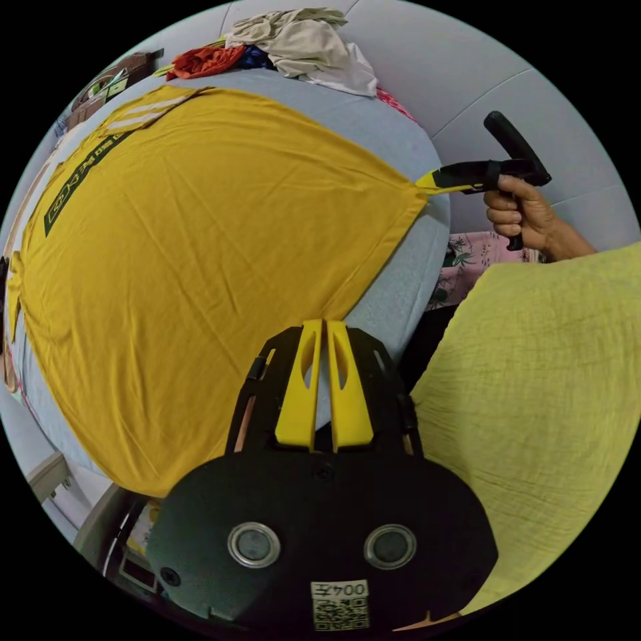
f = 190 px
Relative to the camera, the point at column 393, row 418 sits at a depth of 66 mm.
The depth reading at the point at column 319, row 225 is 224 mm.
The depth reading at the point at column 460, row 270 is 902 mm.
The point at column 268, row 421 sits 65 mm from the camera.
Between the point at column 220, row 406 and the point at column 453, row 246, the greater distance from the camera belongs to the point at column 453, row 246.
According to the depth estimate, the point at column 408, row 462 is 47 mm from the camera.
